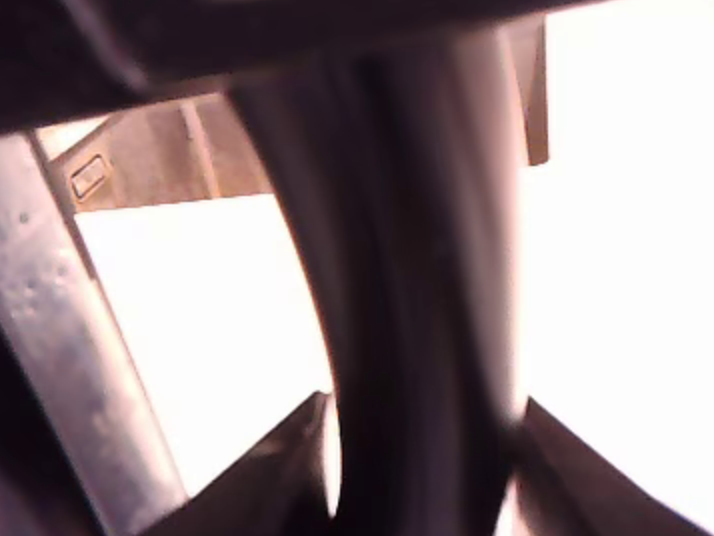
Find the distance between pixel [699, 65] and the camera. Answer in millimetres. Just the number.
=> 557
Check which of pixel [359, 157] and pixel [445, 455] is farther from the camera.
=> pixel [445, 455]
distance from camera to pixel [233, 363], in millimetres? Just the number.
=> 362
Estimate the camera's range to pixel [359, 385]. Answer in millimetres. Just the number.
=> 99
Which has more distance from the camera: pixel [117, 445] or pixel [607, 41]?
=> pixel [607, 41]
Straight-line distance, pixel [359, 385] to pixel [445, 455], in millimetres? Just the number.
=> 13
